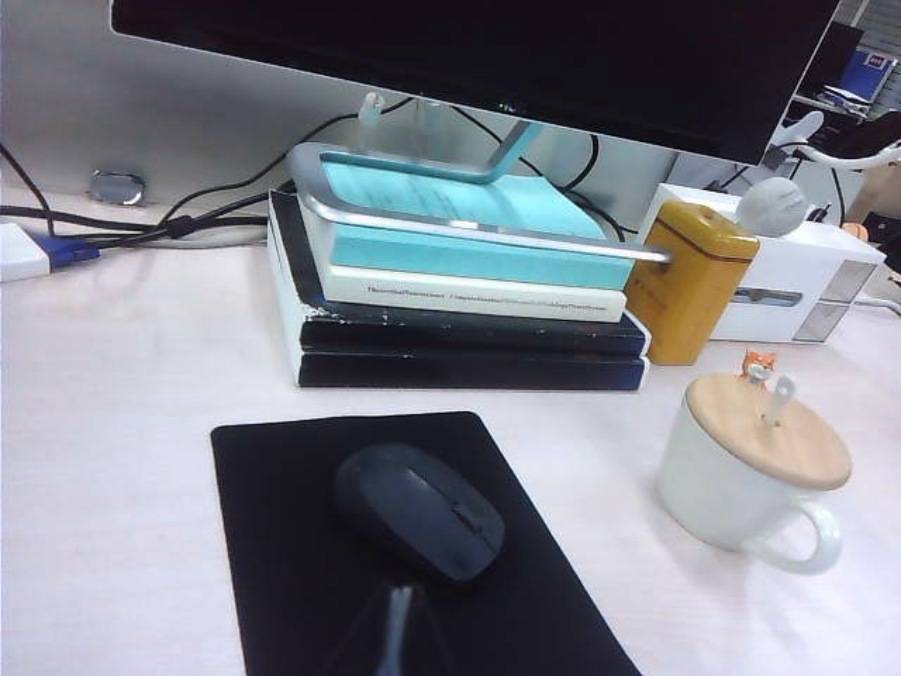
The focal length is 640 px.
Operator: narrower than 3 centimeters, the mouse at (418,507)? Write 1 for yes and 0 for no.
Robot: 0
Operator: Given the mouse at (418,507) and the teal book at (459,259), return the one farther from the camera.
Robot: the teal book
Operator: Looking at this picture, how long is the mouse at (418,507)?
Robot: ~9.4 centimeters
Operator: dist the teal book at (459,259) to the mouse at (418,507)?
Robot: ~20.9 centimeters
